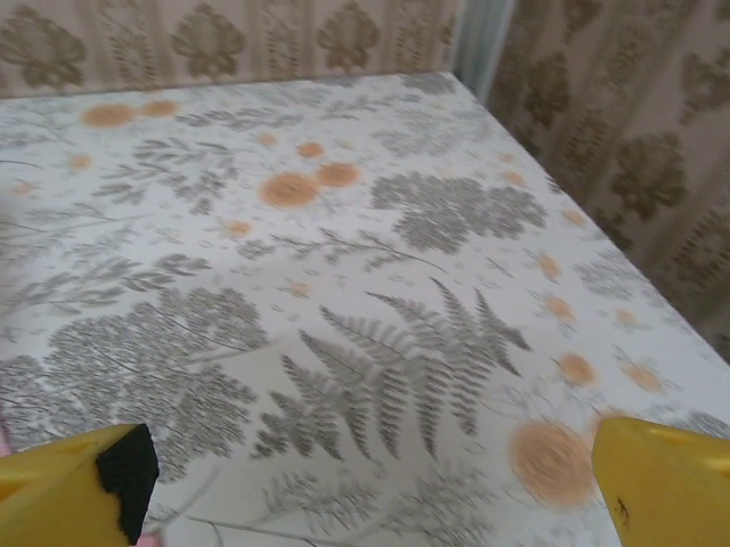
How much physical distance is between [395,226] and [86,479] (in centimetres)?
25.4

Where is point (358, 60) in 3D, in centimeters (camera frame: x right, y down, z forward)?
(-1.1, -23.3, 48.7)

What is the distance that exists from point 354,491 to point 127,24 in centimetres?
43.1

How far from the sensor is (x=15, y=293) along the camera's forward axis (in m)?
0.24

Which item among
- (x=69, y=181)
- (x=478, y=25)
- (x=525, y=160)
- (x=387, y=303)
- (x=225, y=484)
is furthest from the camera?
(x=478, y=25)

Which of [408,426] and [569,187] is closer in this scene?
[408,426]

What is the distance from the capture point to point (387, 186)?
33.9 centimetres

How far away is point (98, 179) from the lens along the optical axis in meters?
0.32

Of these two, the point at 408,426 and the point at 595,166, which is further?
the point at 595,166

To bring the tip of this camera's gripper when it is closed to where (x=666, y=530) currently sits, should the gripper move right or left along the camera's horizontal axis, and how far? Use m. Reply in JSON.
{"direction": "right", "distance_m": 0.048}

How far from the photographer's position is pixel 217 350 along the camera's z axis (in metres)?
0.23

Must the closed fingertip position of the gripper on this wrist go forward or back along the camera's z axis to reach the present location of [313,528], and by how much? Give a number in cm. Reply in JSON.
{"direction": "forward", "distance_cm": 8.8}

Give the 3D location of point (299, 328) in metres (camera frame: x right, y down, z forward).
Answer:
(-0.038, 0.031, 0.246)

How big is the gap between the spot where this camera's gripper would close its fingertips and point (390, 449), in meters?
0.12

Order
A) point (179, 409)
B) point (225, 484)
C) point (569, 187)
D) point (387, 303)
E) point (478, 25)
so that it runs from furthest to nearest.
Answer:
1. point (478, 25)
2. point (569, 187)
3. point (387, 303)
4. point (179, 409)
5. point (225, 484)

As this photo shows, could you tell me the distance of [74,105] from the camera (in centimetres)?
37.6

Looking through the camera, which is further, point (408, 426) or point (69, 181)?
point (69, 181)

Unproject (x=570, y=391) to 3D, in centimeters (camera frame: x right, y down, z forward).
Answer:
(10.7, 6.3, 23.4)

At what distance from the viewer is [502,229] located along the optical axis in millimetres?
317

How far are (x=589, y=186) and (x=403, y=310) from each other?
0.25 metres

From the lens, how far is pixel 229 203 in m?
0.31

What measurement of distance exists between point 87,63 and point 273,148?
21.1 centimetres

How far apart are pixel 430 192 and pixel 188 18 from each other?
0.927 feet

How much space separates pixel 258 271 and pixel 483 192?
18.4 cm

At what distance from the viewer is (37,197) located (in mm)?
297

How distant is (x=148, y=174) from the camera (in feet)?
1.06

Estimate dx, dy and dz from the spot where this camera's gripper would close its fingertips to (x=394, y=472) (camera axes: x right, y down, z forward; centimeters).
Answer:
(1.0, 5.4, 10.5)
